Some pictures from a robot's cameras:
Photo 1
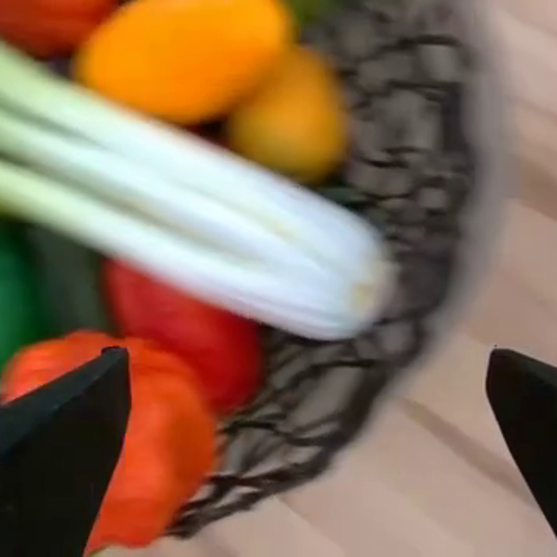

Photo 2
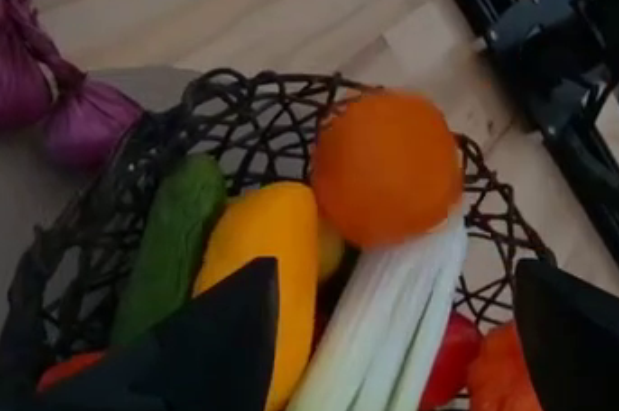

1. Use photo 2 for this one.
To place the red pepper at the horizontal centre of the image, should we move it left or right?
left
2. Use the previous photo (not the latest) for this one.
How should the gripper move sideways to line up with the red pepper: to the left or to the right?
left
